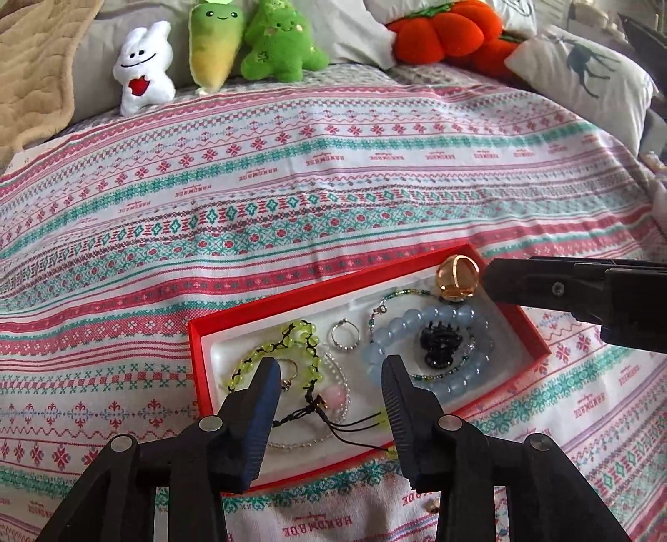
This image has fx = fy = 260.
Query: does the red jewelry box at pixel (292, 297) exceed 8 centimetres in distance from the camera
Result: Yes.
Query: Which is nearest the camera out of the small gold earring at pixel (431, 507) and the spot at pixel (543, 118)?
Result: the small gold earring at pixel (431, 507)
Query: Compare the orange pumpkin pillow at pixel (441, 29) with the spot at pixel (277, 306): which one is closer to the camera?
Result: Going with the spot at pixel (277, 306).
Query: From where the camera sits, does the spot at pixel (495, 307) lie nearer than the spot at pixel (273, 59)?
Result: Yes.
